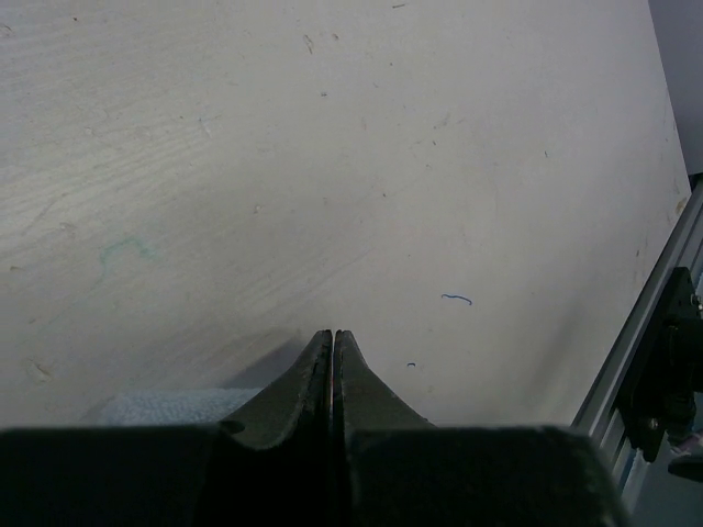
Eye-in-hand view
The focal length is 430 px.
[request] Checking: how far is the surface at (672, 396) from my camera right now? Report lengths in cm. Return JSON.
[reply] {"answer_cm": 35.3}
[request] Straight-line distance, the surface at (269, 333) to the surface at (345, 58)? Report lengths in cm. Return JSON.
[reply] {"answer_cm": 11.7}
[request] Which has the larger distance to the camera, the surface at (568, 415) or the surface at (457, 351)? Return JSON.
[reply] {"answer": "surface at (568, 415)"}
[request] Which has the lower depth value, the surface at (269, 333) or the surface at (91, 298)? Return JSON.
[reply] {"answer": "surface at (91, 298)"}
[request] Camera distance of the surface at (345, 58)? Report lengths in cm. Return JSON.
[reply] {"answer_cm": 17.9}
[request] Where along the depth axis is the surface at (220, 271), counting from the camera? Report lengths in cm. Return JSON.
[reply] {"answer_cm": 14.0}
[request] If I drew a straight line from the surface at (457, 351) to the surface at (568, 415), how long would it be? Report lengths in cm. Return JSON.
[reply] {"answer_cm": 12.5}
